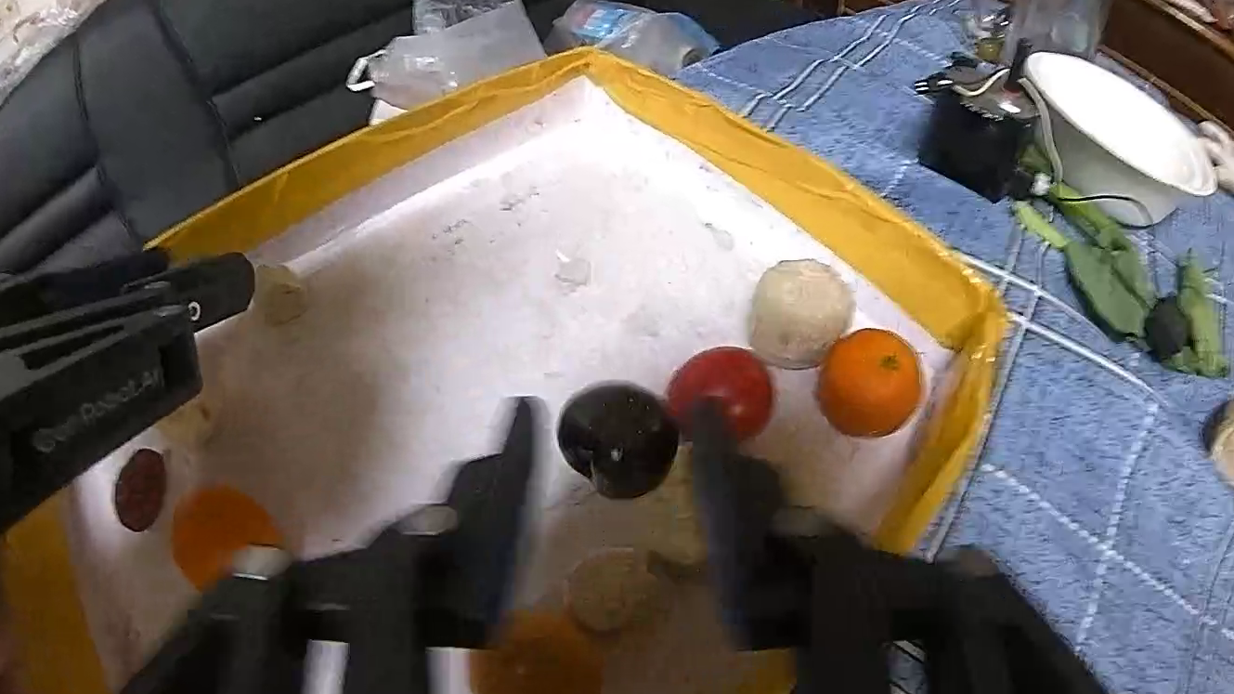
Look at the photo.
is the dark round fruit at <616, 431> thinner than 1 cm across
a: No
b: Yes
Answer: a
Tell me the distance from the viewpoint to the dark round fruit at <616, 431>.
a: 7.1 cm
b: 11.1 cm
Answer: b
